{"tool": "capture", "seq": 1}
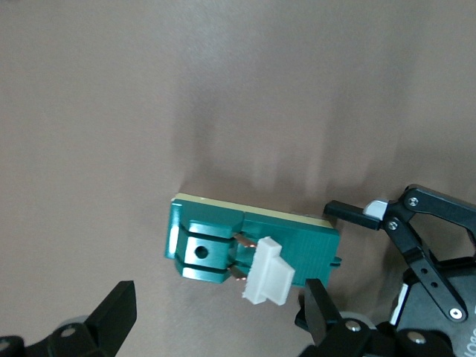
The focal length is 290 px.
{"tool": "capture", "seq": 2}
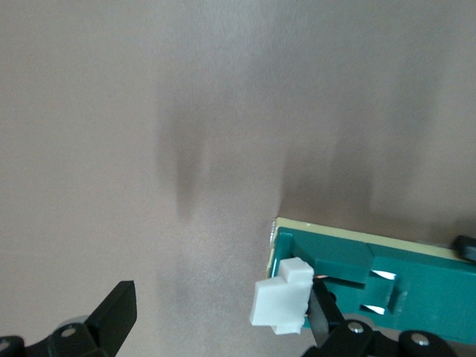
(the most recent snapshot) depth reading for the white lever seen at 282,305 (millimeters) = 137
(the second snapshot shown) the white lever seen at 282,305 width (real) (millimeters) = 26
